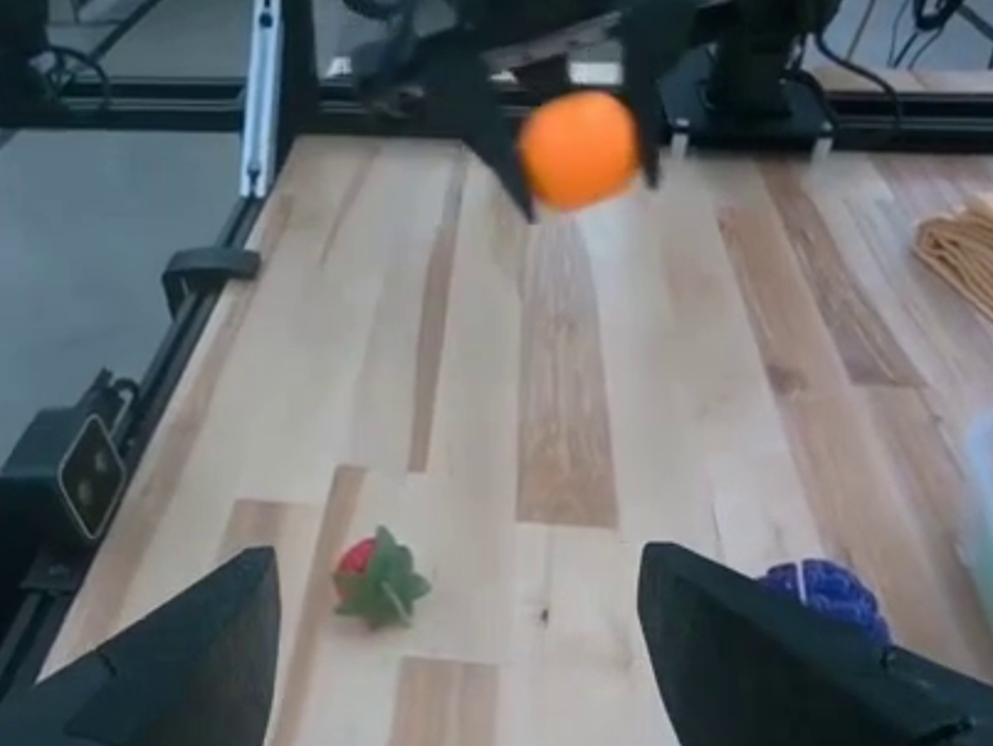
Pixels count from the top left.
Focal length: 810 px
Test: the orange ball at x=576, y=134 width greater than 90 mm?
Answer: No.
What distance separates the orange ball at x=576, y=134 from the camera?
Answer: About 345 mm.
